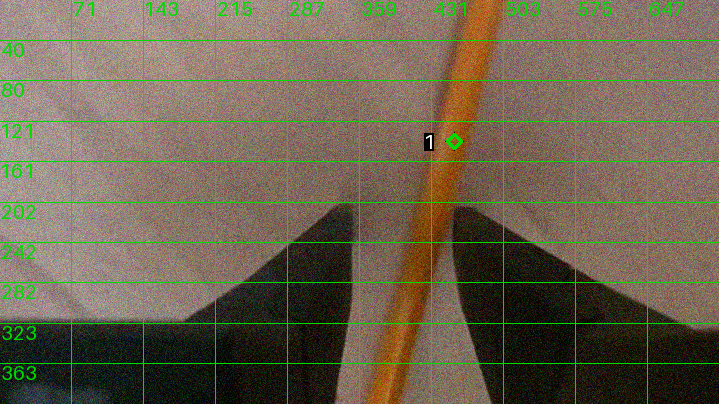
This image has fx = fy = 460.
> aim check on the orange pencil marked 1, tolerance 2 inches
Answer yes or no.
yes
